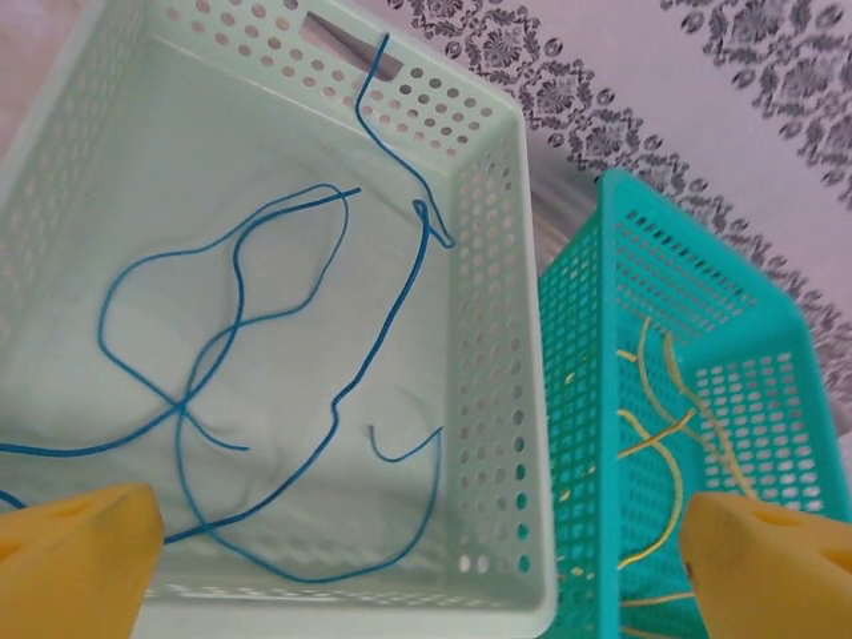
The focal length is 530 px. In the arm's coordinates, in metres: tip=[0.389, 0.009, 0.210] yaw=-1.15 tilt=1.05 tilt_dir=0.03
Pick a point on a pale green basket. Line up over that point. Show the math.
Pale green basket: at (513, 333)
Going straight down, the gripper lands at: (184, 560)
Error right in the picture ≈ 0.145 m
Error up in the picture ≈ 0.125 m
Picture right, in the arm's axes = (cos(yaw), sin(yaw)) = (cos(-1.15), sin(-1.15)) = (0.408, -0.913)
Picture up, in the arm's axes = (-sin(yaw), cos(yaw)) = (0.913, 0.408)
Move = error right × picture right + error up × picture up = 0.145 × (0.408, -0.913) + 0.125 × (0.913, 0.408) = (0.173, -0.081) m
Goal = tip + move = (0.389, 0.009) + (0.173, -0.081) = (0.562, -0.072) m
Distance to move = √(0.173² + (-0.081)²) = 0.191 m
Lined up before the move (within 0.02 m)? 0.191 ≥ 0.02, so no
